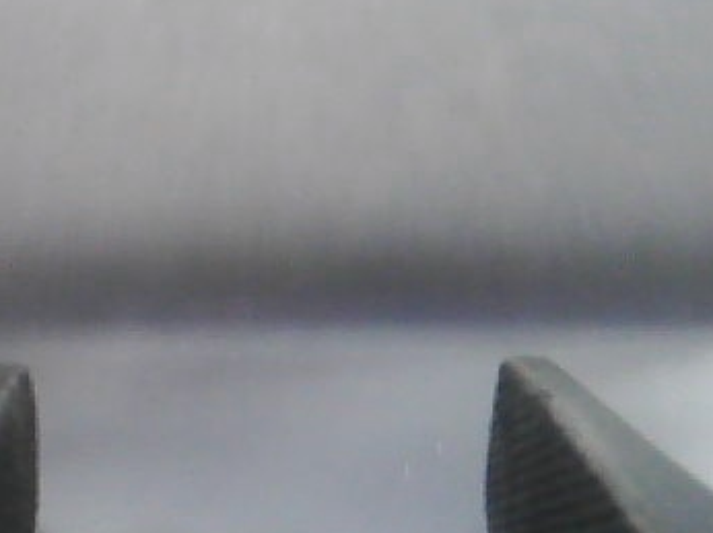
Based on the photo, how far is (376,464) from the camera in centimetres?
107.2

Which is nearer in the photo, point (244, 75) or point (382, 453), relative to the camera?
point (244, 75)

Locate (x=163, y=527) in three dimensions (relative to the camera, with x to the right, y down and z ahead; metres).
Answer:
(-0.198, 0.267, 1.059)

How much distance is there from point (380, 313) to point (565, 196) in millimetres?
107

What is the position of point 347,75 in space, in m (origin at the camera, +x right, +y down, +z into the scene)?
(-0.005, -0.102, 0.533)

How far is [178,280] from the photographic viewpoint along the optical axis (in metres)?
0.461

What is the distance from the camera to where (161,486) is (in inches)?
42.70

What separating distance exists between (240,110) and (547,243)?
0.164 metres

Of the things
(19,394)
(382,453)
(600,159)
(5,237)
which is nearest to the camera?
(19,394)

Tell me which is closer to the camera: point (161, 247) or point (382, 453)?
point (161, 247)

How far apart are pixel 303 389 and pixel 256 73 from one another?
55.8 centimetres

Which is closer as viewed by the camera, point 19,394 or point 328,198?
point 19,394

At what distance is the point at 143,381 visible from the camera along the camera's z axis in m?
1.156

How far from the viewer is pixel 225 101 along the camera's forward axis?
0.512 m

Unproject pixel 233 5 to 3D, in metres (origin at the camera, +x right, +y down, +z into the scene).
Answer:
(-0.069, -0.149, 0.565)

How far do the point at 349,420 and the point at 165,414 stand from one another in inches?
8.84

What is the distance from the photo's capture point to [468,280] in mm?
480

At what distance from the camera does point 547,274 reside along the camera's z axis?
484 mm

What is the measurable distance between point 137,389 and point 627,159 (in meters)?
0.770

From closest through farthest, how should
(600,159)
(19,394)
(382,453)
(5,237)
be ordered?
(19,394)
(5,237)
(600,159)
(382,453)

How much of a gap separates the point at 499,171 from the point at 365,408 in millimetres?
537

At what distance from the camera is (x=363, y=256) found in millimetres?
474

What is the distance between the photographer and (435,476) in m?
1.078
